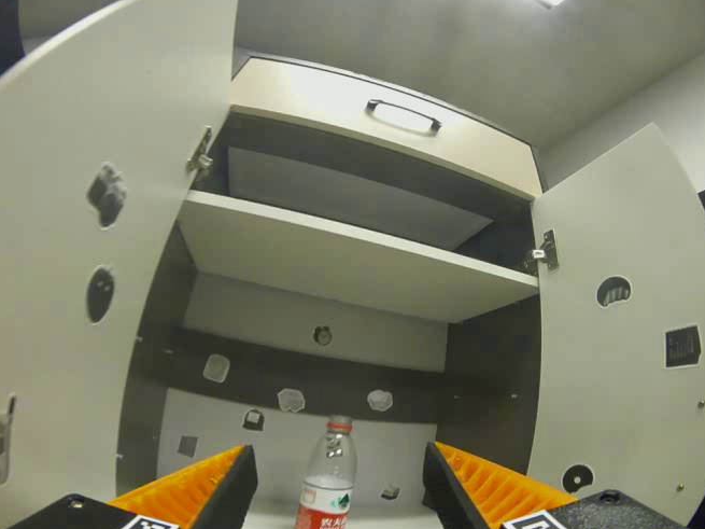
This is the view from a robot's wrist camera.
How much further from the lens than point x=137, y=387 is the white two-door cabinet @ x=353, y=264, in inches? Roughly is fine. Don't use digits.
six inches

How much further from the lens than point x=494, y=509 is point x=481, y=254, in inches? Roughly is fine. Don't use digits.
twenty-one inches

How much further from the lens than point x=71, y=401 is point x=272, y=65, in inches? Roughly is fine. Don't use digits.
thirteen inches

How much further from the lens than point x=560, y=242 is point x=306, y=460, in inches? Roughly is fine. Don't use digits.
four inches

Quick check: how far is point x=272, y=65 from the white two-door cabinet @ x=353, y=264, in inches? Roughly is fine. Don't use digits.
sixteen inches

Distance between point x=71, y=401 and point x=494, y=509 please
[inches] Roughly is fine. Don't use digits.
ten inches

